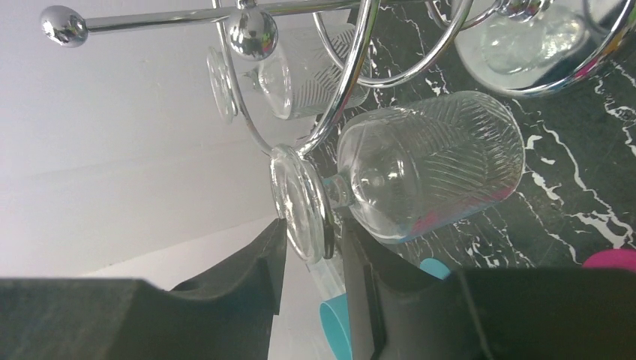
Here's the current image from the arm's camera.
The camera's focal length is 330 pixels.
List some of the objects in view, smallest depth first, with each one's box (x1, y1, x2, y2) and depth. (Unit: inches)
1. pink plastic object: [583, 249, 636, 273]; 9.7 in
2. turquoise cup: [320, 258, 451, 360]; 16.4 in

